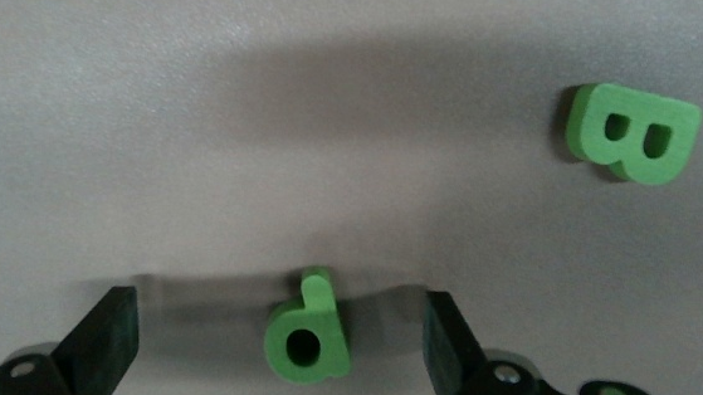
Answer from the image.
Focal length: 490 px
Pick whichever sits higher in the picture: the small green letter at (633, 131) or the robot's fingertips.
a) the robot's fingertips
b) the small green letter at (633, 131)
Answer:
b
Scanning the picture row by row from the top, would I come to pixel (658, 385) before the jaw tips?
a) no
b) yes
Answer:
a
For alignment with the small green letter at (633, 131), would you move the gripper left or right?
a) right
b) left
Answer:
a
